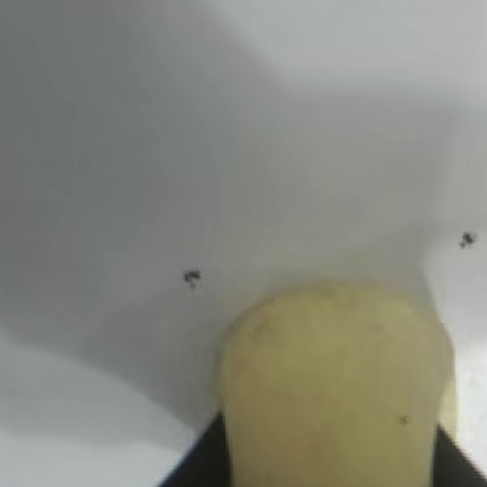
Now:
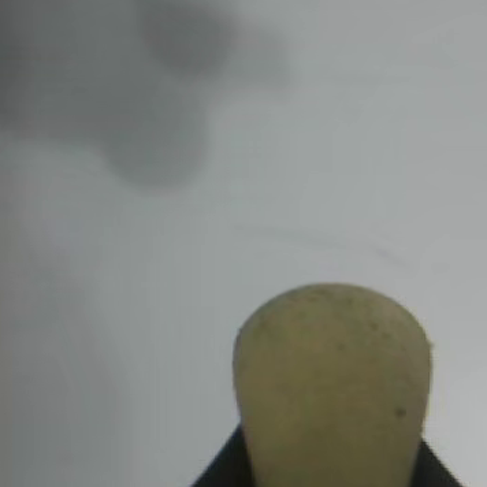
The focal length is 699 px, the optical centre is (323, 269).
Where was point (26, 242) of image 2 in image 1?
out of view
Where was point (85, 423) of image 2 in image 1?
out of view
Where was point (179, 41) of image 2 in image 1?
out of view
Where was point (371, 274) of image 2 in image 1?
out of view
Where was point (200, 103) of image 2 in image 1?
out of view
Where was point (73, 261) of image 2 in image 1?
out of view
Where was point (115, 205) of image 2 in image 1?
out of view
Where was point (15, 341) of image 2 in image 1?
out of view
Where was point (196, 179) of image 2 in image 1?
out of view
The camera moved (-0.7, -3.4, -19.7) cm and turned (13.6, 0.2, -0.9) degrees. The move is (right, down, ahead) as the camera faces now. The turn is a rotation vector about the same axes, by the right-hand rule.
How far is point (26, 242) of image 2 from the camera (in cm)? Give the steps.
Same point in image 1: out of view, so can't triangulate
Depth by eye: about 31.4 cm
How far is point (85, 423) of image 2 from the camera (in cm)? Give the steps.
Same point in image 1: out of view, so can't triangulate
Depth by eye: about 31.8 cm
